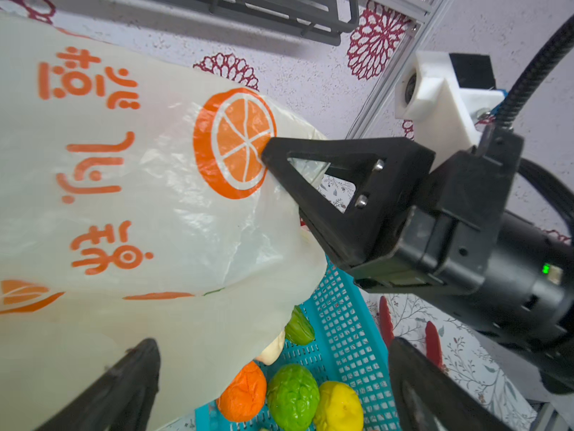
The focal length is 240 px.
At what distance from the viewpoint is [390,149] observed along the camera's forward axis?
0.402ft

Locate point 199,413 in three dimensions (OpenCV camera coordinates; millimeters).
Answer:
(-87, 183, 238)

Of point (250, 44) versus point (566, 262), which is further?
point (250, 44)

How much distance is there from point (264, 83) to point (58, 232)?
1.697 feet

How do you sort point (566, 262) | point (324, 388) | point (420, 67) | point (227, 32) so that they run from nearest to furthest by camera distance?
point (566, 262) → point (420, 67) → point (324, 388) → point (227, 32)

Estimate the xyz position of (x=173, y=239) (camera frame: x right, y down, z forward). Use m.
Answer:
(-0.061, 0.012, 0.128)

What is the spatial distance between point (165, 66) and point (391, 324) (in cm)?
53.1

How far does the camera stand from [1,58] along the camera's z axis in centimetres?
9.4

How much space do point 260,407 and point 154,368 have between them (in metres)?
0.290

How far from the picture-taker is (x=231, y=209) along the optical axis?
0.140m

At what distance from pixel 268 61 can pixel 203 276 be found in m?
0.494

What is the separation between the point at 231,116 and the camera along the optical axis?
5.16 inches

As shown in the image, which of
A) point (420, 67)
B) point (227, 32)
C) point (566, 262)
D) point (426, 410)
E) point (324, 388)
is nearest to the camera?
point (426, 410)

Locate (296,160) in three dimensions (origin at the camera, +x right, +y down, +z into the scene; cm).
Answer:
(0.5, -3.0, 14.1)

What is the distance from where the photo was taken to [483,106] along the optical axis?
134mm

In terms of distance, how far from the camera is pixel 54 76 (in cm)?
10.1

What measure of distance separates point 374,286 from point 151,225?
0.386ft

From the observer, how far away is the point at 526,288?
9.6 cm

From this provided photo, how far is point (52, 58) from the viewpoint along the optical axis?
100mm

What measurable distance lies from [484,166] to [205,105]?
12.6cm

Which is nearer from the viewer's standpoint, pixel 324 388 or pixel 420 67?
pixel 420 67

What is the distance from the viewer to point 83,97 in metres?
0.106
